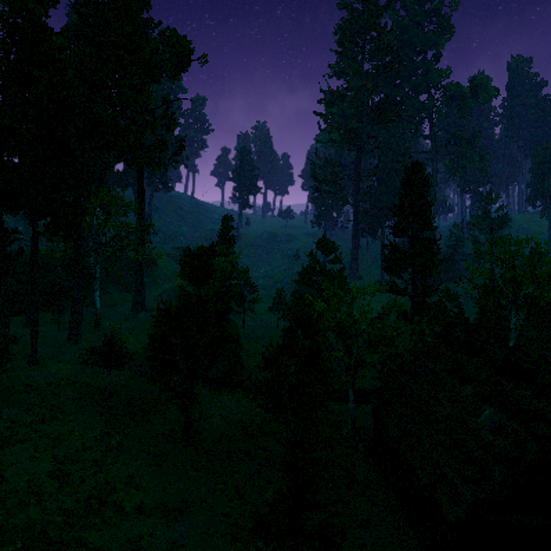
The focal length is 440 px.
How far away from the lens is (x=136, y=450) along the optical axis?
24.4 metres

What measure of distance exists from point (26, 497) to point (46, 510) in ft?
3.43

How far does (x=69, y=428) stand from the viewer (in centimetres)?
2666

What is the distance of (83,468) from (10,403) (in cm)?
1193

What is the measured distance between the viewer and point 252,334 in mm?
57565

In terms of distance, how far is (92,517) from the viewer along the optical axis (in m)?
19.6

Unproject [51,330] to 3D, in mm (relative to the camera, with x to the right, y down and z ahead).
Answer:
(-25699, 6153, 48893)

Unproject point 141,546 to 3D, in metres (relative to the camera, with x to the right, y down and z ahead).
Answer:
(-5.41, 10.59, 18.19)

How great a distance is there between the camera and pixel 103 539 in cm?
1832

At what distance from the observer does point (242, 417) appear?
3290 centimetres

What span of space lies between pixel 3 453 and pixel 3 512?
5545 millimetres

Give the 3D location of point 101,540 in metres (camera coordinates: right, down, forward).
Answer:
(-7.08, 10.52, 18.23)

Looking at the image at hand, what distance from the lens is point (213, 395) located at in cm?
3686

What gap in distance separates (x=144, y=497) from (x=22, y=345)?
2682 centimetres

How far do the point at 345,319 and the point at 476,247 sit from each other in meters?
22.9

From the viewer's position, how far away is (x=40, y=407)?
29457 millimetres

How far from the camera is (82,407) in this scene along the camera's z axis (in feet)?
99.1
